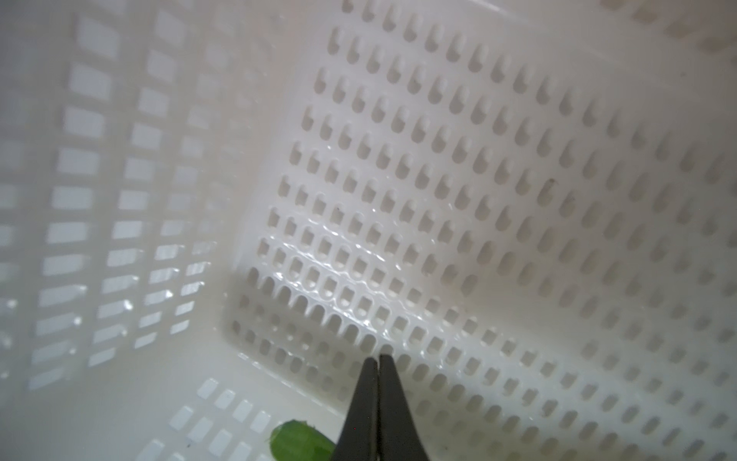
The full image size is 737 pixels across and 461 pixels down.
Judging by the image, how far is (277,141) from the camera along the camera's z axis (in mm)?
122

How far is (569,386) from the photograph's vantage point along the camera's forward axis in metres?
0.117

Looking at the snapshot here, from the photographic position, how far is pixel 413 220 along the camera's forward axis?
0.383ft

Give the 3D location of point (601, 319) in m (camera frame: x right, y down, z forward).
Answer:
(0.095, 0.038, 0.111)

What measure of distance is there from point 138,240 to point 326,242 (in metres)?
0.070

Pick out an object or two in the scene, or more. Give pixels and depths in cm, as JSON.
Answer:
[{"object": "green leaf", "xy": [294, 441], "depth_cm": 10.6}]

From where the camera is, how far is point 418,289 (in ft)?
0.398

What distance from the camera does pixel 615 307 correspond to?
0.109 m

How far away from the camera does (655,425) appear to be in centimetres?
11.4

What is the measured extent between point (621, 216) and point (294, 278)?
0.145 m

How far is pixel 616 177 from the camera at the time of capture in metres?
0.101

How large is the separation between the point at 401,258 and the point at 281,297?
66 mm

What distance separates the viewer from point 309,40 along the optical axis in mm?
111

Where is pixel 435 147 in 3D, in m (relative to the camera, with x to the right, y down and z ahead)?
(0.024, -0.031, 0.110)

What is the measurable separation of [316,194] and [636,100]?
130mm
